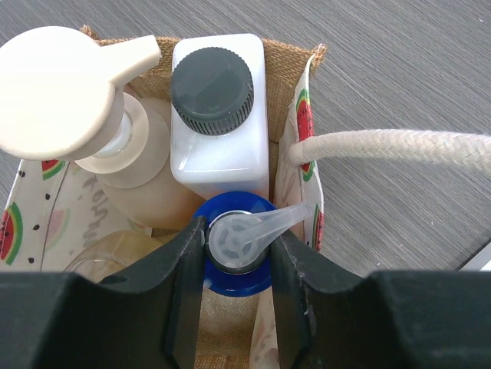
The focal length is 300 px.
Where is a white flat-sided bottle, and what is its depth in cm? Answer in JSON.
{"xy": [219, 134], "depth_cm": 13.3}
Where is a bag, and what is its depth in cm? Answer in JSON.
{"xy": [58, 211], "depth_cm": 18.8}
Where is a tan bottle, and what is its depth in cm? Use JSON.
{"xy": [67, 111], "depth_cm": 9.9}
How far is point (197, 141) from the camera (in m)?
0.137
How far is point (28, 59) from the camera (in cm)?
10.4
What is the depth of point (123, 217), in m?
0.251
